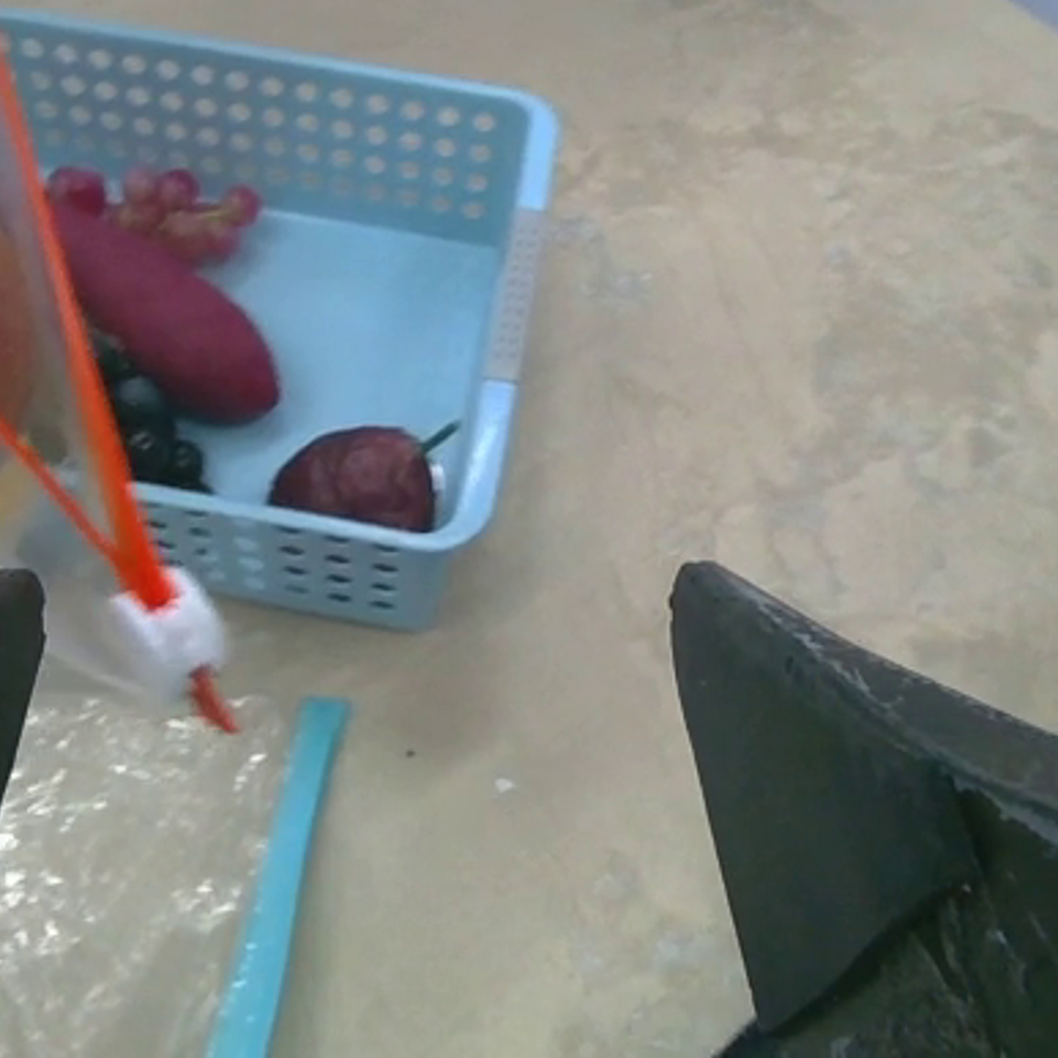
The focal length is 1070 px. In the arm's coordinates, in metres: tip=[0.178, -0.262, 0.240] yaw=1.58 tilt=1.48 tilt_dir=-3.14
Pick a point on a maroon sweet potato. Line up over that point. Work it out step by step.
Maroon sweet potato: pixel (176, 326)
Spot straight below the gripper: (347, 929)
Gap right in the image ≈ -0.068 m
Gap up in the image ≈ 0.193 m
Image right, in the arm's axes = (cos(yaw), sin(yaw)) = (cos(1.58), sin(1.58)) = (-0.009, 1.000)
Image up, in the arm's axes = (-sin(yaw), cos(yaw)) = (-1.000, -0.009)
Move = gap right × image right + gap up × image up = -0.068 × (-0.009, 1.000) + 0.193 × (-1.000, -0.009) = (-0.192, -0.070) m
Goal = tip + move = (0.178, -0.262) + (-0.192, -0.070) = (-0.014, -0.332) m
Distance to move = √((-0.192)² + (-0.070)²) = 0.204 m
Lined up already (within 0.02 m)? 0.204 ≥ 0.02, so no
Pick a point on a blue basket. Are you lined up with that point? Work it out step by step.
Blue basket: pixel (384, 277)
Spot straight below the gripper: (347, 929)
Gap right in the image ≈ 0.009 m
Gap up in the image ≈ 0.262 m
Image right, in the arm's axes = (cos(yaw), sin(yaw)) = (cos(1.58), sin(1.58)) = (-0.009, 1.000)
Image up, in the arm's axes = (-sin(yaw), cos(yaw)) = (-1.000, -0.009)
Move = gap right × image right + gap up × image up = 0.009 × (-0.009, 1.000) + 0.262 × (-1.000, -0.009) = (-0.262, 0.007) m
Goal = tip + move = (0.178, -0.262) + (-0.262, 0.007) = (-0.084, -0.255) m
Distance to move = √((-0.262)² + 0.007²) = 0.262 m
Lined up (within 0.02 m)? 0.262 ≥ 0.02, so no
